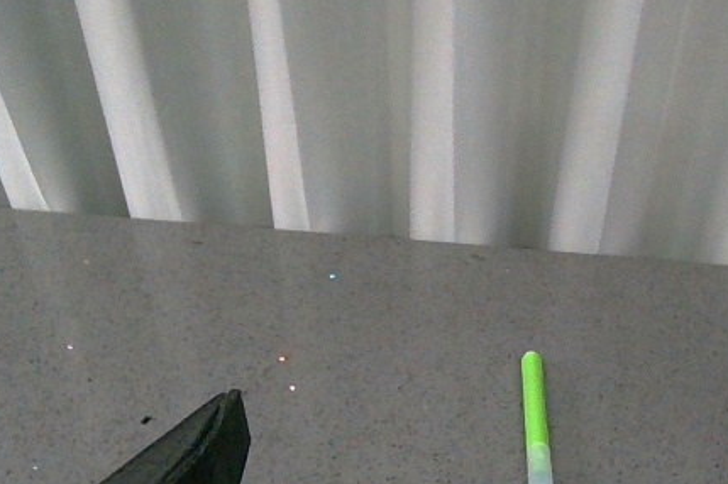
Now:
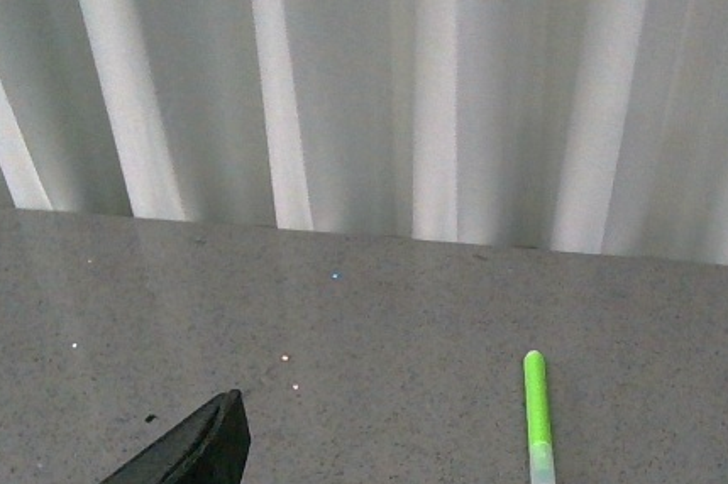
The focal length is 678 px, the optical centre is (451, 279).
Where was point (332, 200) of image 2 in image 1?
[329, 201]
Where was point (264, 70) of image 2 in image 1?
[261, 70]
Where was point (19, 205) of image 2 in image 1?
[15, 206]
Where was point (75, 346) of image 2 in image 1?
[71, 347]
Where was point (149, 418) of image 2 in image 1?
[145, 420]
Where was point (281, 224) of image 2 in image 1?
[278, 224]
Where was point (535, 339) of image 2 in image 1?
[533, 339]
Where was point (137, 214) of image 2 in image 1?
[134, 214]
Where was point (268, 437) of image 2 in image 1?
[264, 438]
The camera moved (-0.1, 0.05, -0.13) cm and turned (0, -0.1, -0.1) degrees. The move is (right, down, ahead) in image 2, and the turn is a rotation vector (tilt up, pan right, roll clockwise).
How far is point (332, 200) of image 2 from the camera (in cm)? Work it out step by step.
Match in image 1: (329, 201)
Lens distortion: small
Corrected for the turn = (329, 201) rotated by (0, 0.1, 0.1) degrees = (330, 201)
Parallax in x = 330 - 332 = -2 px, too small to triangulate
Depth by eye ≈ 69.2 cm
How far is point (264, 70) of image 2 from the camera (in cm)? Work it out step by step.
Match in image 1: (261, 70)
Lens distortion: small
Corrected for the turn = (261, 70) rotated by (0, 0.1, 0.1) degrees = (263, 70)
Parallax in x = 263 - 264 = -1 px, too small to triangulate
Depth by eye ≈ 60.7 cm
